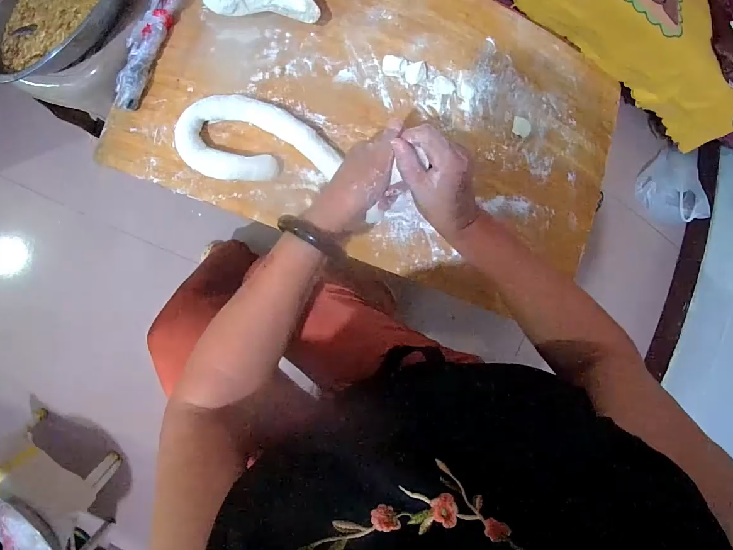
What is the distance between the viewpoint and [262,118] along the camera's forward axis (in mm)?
422

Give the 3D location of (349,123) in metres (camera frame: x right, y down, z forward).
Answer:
(-0.020, -0.188, 0.457)

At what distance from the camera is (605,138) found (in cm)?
50.1

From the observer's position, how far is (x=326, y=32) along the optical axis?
0.440 meters

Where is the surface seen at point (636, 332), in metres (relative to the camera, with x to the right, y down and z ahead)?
(1.103, 0.225, 1.296)

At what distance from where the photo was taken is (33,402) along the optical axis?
2.649 ft

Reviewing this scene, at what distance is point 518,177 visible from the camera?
19.47 inches

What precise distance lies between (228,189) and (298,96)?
0.480 feet

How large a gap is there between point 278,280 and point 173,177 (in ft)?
0.765

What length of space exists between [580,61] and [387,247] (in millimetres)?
443

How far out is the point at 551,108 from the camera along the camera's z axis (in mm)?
487

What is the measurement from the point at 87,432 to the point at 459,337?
104.4 cm

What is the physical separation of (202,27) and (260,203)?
27.3cm

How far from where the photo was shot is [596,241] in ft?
3.579

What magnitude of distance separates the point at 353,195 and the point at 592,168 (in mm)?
397

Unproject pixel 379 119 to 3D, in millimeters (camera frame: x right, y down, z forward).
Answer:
(17, -195, 459)

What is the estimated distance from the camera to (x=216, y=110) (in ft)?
1.358

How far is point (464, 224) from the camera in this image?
0.379 meters
